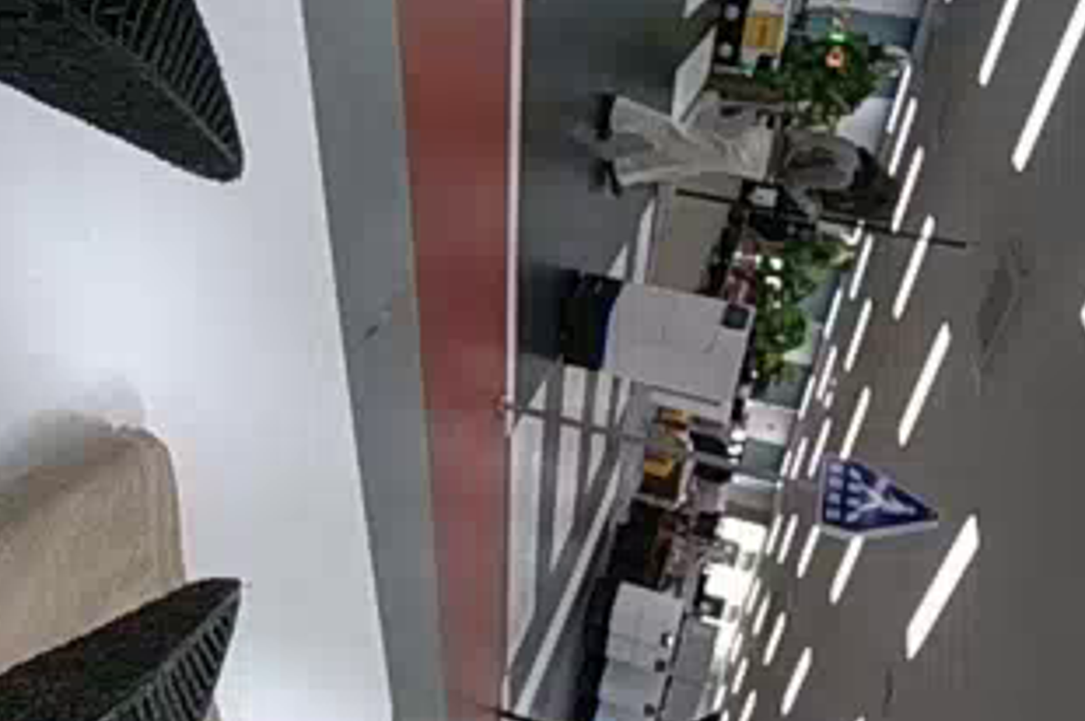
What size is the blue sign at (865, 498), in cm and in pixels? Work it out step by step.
True size ≈ 40.7 cm
Edges: (820, 498), (918, 498)
Size in pixels = 918 - 820 = 98 px
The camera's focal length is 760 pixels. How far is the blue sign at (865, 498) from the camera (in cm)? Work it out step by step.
Depth = focal length · true size / size in pixels = 760 · 40.7 / 98 = 315.6 cm
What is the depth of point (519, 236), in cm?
357.5
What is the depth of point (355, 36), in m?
1.928
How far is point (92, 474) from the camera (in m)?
0.338
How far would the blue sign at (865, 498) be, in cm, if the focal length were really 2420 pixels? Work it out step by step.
Depth = focal length · true size / size in pixels = 2420 · 40.7 / 98 = 1005.0 cm
